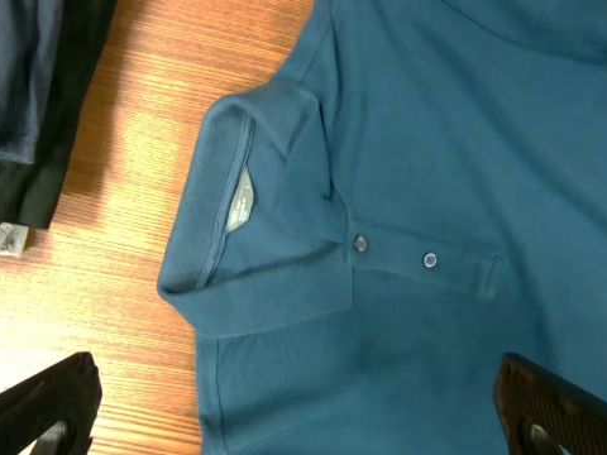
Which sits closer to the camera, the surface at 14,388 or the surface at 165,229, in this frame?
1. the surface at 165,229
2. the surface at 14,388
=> 2
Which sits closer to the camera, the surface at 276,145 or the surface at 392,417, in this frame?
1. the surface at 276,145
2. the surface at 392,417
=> 1
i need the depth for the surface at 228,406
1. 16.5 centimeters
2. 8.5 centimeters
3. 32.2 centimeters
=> 3
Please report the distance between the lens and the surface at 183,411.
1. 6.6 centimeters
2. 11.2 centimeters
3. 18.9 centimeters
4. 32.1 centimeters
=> 4
